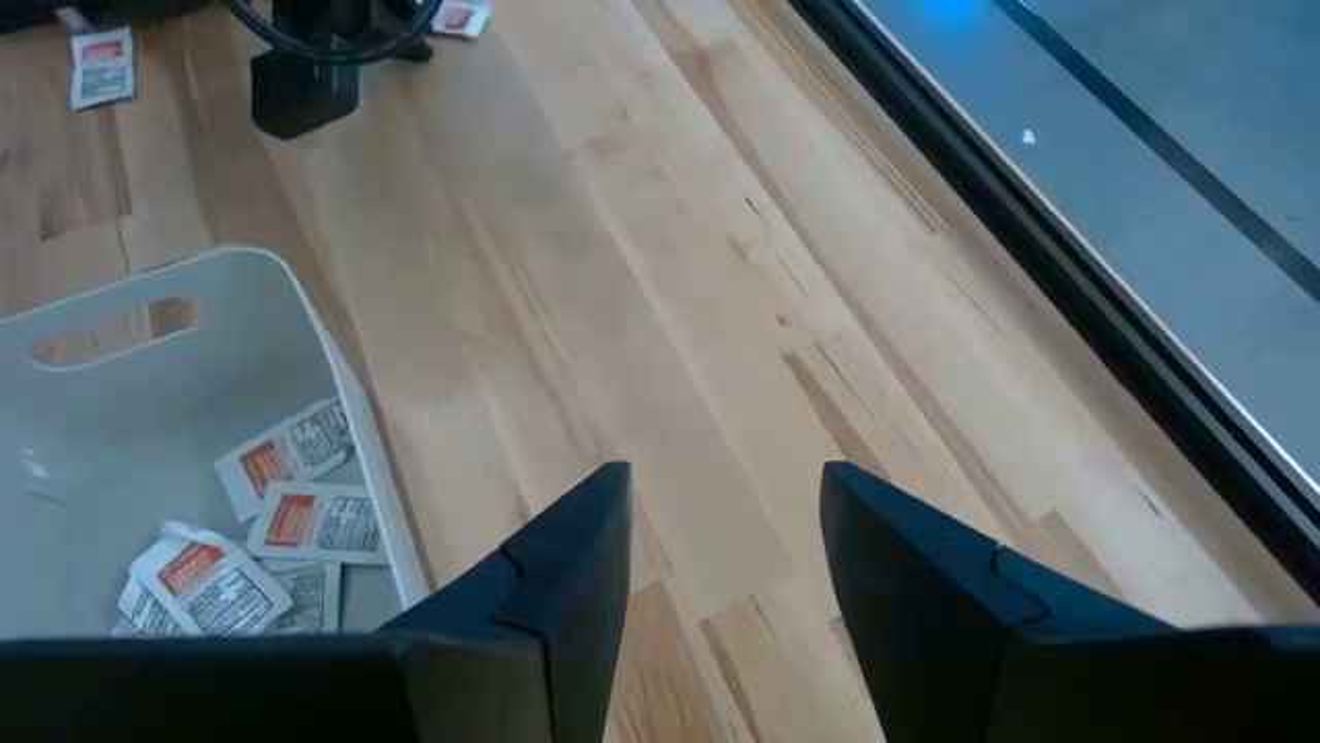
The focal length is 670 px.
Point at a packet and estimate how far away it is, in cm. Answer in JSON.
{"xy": [314, 525], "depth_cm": 27.0}
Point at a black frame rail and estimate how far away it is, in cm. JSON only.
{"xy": [1259, 481], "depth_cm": 27.8}
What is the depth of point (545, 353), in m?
0.316
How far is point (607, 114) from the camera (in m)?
0.389
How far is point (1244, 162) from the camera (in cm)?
157.4
